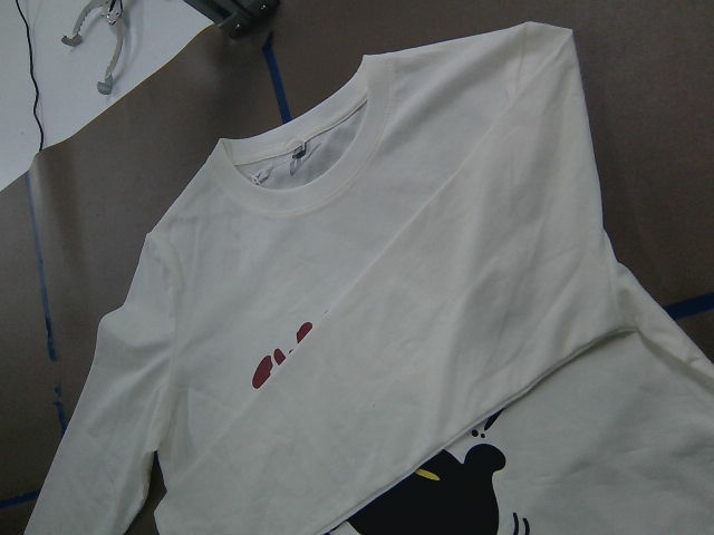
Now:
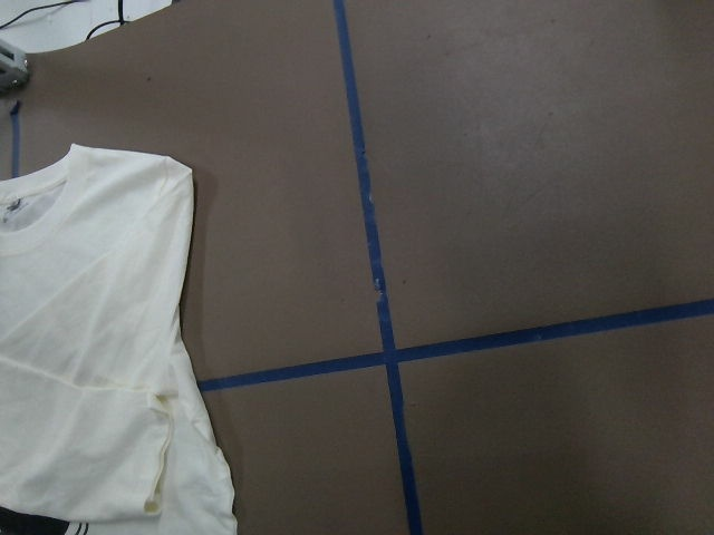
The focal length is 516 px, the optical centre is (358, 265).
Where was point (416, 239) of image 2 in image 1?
out of view
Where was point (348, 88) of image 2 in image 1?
out of view
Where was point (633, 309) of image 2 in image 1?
out of view
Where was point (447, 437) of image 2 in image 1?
out of view
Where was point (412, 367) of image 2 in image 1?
out of view
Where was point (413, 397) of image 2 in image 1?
out of view
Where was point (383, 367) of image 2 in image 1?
out of view
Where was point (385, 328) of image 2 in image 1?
out of view
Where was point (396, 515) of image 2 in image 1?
out of view
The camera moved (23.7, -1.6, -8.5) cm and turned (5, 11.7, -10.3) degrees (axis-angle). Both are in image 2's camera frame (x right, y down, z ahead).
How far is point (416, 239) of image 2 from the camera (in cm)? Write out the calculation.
Match in image 1: out of view, so can't triangulate
Depth ≈ 41.6 cm
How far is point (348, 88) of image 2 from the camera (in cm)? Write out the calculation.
Match in image 1: out of view, so can't triangulate
Depth ≈ 46.1 cm
